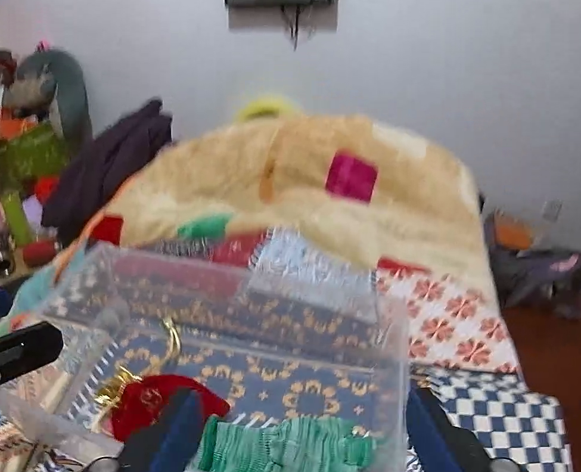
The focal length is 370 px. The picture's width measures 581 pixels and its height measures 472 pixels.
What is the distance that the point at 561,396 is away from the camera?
0.828 m

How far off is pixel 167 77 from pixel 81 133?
51.8 centimetres

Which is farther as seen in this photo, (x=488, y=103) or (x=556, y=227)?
(x=556, y=227)

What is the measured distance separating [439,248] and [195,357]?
43.3cm

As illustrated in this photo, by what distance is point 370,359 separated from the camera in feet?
0.927

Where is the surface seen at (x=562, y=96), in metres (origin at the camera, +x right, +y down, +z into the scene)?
(1.072, -0.628, 1.118)

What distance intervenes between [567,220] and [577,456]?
1110 millimetres

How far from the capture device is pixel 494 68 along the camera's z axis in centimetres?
116.0

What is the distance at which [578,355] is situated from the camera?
0.959 m

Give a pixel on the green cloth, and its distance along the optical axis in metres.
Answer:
(288,460), 0.181 metres

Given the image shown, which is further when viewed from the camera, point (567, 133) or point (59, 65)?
point (59, 65)

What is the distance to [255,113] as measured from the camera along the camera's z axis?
1448 millimetres

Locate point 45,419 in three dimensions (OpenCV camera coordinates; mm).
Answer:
(-136, 92, 149)

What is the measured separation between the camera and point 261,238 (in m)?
0.484

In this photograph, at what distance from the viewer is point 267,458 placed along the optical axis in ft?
0.609

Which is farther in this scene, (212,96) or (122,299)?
(212,96)

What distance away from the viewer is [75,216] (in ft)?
2.424

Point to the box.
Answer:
(389,348)

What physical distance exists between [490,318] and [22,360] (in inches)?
18.62
